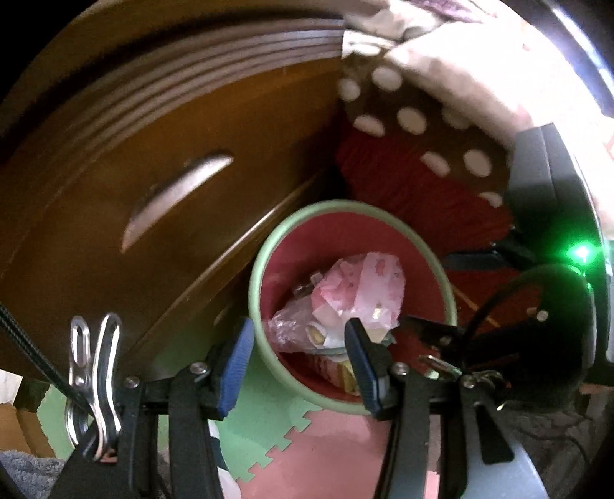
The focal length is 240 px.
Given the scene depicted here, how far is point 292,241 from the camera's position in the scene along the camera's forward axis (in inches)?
11.45

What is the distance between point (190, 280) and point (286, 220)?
0.127 meters

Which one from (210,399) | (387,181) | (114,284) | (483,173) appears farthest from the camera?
(387,181)

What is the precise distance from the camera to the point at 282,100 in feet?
0.506

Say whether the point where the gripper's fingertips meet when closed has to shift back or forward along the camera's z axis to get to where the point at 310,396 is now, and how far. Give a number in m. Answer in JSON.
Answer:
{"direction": "forward", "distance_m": 0.072}

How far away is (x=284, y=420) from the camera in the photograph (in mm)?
361

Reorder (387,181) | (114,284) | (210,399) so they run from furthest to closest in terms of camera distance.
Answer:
1. (387,181)
2. (114,284)
3. (210,399)

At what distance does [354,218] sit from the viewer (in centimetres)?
29.4

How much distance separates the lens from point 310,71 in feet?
0.501

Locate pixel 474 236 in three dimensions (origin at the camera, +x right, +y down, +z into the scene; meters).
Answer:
(0.214, -0.029, 0.230)

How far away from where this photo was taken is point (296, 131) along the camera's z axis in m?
0.197

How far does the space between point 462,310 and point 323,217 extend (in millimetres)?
263

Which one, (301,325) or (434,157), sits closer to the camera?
(434,157)

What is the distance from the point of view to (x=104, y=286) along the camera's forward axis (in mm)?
115

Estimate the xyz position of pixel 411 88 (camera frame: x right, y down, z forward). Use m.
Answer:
(0.104, -0.160, 0.157)

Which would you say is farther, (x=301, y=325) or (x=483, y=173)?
(x=301, y=325)

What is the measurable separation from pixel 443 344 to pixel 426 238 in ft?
0.572

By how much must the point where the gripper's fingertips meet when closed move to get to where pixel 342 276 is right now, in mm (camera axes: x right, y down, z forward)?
(54, -13, 166)

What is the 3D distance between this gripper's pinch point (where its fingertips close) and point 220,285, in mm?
145

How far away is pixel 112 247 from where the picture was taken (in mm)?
107

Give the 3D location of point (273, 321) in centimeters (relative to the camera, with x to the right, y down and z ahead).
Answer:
(-3.6, 8.3, 30.4)

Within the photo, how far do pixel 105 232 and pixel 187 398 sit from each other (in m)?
0.100

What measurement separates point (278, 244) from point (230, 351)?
0.188 m

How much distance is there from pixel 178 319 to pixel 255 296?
0.286ft

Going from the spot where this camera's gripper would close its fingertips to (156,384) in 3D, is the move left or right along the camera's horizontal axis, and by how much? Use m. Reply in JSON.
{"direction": "left", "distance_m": 0.056}

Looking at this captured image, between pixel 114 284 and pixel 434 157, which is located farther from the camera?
pixel 434 157

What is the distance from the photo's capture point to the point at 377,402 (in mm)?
71
